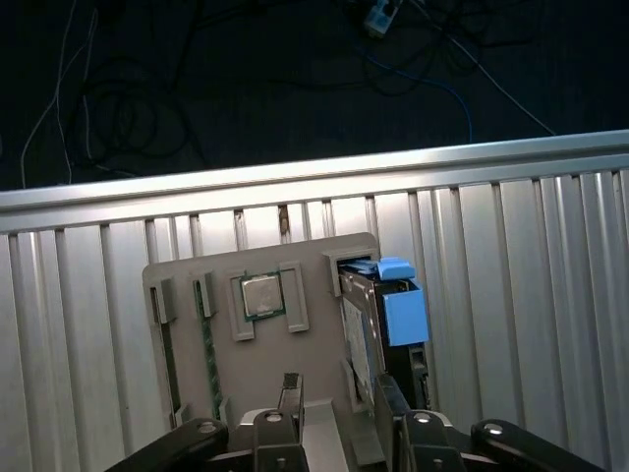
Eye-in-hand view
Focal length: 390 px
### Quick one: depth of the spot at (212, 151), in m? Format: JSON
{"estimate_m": 1.151}

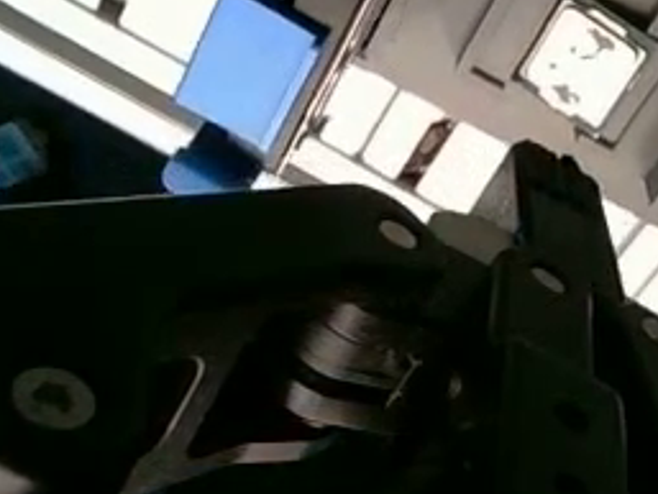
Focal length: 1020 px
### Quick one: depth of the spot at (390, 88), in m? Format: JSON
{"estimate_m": 0.359}

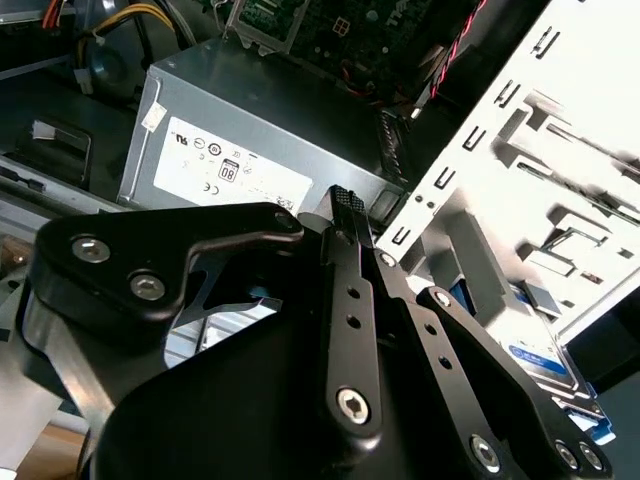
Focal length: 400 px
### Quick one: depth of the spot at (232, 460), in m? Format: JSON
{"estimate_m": 0.056}

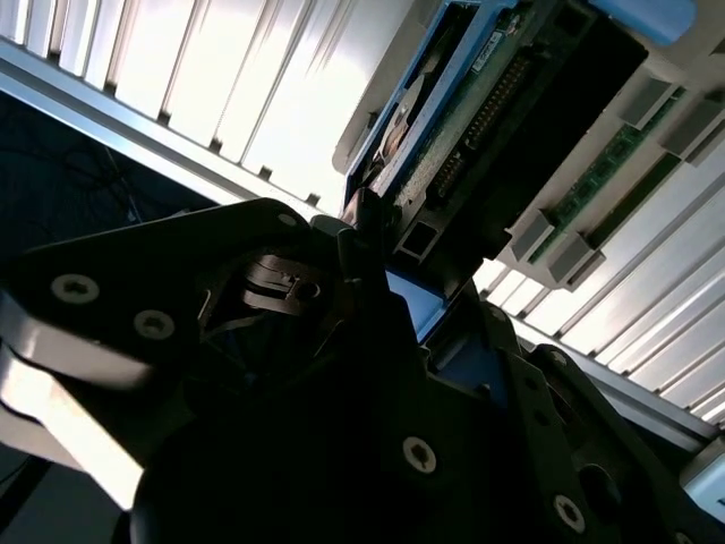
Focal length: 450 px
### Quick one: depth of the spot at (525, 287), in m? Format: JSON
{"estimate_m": 0.366}

